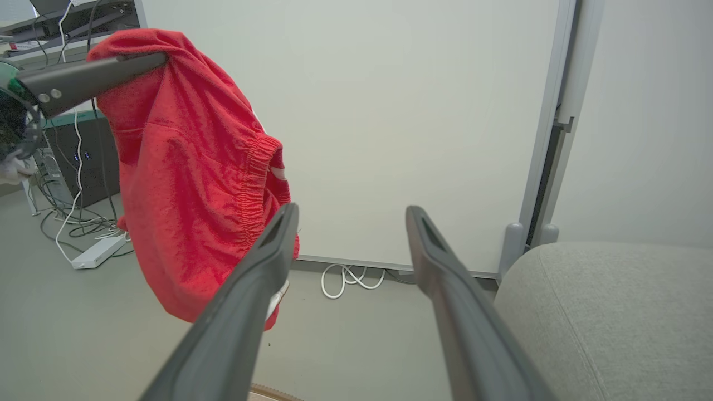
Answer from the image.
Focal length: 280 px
(1) Can you tell me which is farther away, the point at (x=610, y=345) or the point at (x=63, y=321)?
[a] the point at (x=63, y=321) [b] the point at (x=610, y=345)
Solution: [a]
(2) How much deeper does the point at (x=455, y=240) sit in the image than the point at (x=204, y=89)?
[a] 55.0 centimeters [b] 26.9 centimeters
Solution: [a]
(3) i need the depth for the point at (x=634, y=84)
[a] 12.9 centimeters [b] 103.7 centimeters [c] 25.9 centimeters [d] 51.8 centimeters
Solution: [d]
